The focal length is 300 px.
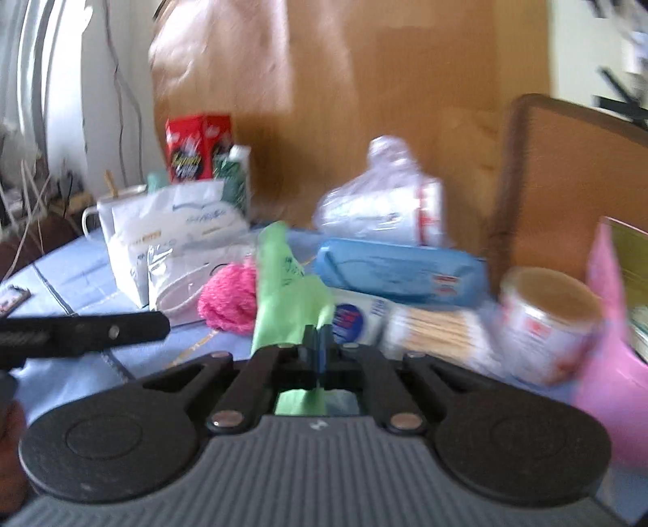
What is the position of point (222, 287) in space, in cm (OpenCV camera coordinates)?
(-6.9, 1.9, 21.0)

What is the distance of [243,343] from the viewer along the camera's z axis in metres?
0.22

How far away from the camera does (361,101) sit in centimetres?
40.6

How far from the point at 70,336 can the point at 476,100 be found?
1.578 ft

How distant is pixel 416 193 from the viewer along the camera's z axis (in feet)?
1.12

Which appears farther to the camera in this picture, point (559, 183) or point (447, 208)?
point (447, 208)

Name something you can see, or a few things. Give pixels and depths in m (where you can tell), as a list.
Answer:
- green plastic bag [284, 292]
- flat blue wet-wipe pack [397, 268]: 0.258 m

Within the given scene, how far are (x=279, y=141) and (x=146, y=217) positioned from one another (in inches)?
11.49

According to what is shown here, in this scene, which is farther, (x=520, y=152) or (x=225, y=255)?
(x=520, y=152)

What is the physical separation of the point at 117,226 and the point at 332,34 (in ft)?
1.32

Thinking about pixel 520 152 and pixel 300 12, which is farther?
pixel 300 12

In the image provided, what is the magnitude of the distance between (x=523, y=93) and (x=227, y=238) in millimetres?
437

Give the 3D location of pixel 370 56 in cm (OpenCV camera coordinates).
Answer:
(7.7, -30.1, 36.7)

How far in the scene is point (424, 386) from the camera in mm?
72

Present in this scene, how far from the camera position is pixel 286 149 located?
496 millimetres

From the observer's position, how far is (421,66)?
0.34 meters

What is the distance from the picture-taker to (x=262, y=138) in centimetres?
50.4

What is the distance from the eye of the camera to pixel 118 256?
26.0 centimetres
